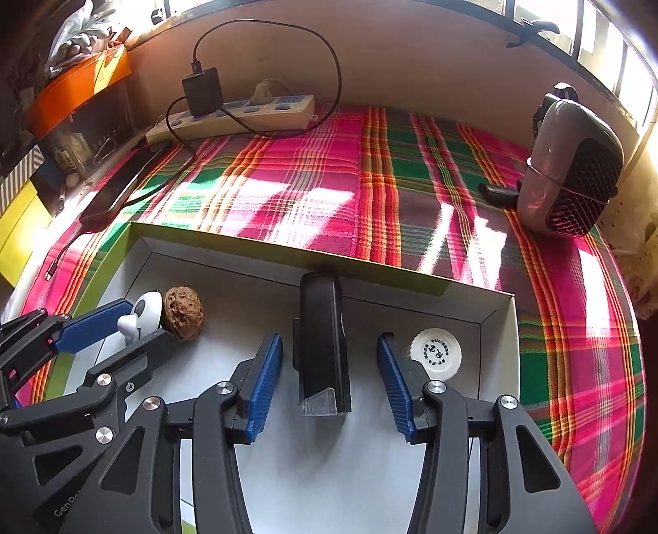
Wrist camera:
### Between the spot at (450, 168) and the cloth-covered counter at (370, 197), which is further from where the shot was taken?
The spot at (450, 168).

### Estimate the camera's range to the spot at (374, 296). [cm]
13.1 centimeters.

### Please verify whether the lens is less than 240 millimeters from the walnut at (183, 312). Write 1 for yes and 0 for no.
1

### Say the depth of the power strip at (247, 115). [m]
0.253 meters.

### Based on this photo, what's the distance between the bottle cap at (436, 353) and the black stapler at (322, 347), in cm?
5.2 centimeters.

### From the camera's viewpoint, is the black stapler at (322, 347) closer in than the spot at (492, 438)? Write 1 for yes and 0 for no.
0

